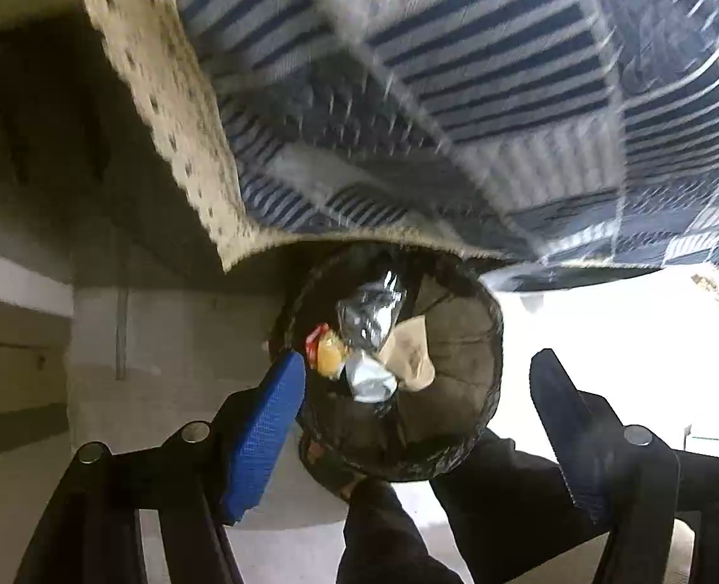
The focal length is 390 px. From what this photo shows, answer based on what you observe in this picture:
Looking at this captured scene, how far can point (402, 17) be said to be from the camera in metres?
0.092

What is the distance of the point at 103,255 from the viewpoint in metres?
0.817

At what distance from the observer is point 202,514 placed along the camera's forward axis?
0.060m

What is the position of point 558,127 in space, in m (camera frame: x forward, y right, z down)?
(0.133, 0.078, -0.065)

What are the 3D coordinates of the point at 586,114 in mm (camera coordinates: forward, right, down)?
(124, 87, -69)

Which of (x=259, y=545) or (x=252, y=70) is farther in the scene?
(x=259, y=545)

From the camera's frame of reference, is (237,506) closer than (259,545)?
Yes

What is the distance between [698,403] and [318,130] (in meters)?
1.723

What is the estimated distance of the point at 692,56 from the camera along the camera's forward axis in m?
0.095

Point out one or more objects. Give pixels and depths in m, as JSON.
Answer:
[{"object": "brown paper scrap", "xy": [411, 352], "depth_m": 0.467}]

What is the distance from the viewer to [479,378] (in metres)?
0.427

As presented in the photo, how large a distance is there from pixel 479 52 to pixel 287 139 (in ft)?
0.429

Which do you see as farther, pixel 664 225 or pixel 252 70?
pixel 664 225

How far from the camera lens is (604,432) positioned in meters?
0.071

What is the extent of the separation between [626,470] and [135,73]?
196 millimetres

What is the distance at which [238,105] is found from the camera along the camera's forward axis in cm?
16.3

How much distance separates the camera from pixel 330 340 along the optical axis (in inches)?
17.57

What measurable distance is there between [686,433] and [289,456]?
1.418 m
